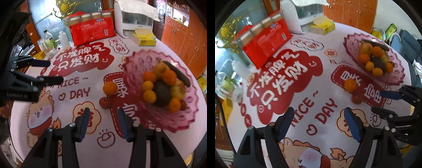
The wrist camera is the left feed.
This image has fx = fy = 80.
Determine whether the small red fruit at [105, 103] is narrower than 2.7 inches. yes
Between the yellow tissue box at [145, 38] and the small red fruit at [105, 103], what's the distance? 16.3 inches
Which of the yellow tissue box at [145, 38] and the small red fruit at [105, 103] is the camera farther from? the yellow tissue box
